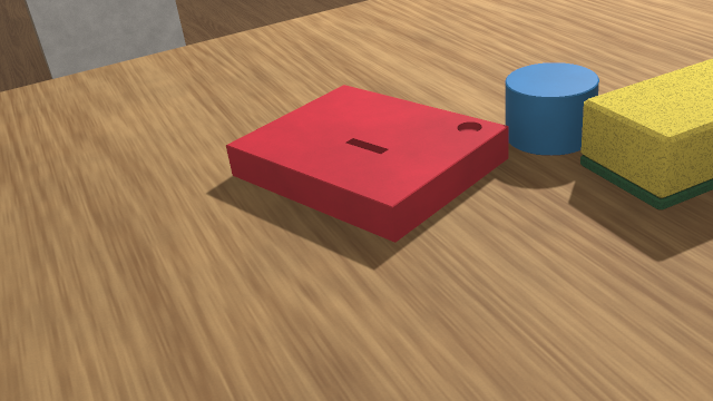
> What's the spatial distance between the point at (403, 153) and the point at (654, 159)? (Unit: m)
0.122
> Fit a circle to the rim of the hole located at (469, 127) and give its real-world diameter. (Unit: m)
0.014
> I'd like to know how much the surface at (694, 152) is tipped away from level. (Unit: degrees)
90
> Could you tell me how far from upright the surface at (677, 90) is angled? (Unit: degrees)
90
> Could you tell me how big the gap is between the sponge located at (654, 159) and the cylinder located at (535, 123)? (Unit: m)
0.011
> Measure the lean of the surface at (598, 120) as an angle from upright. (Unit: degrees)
0
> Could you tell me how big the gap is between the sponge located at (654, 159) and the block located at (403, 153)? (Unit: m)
0.039
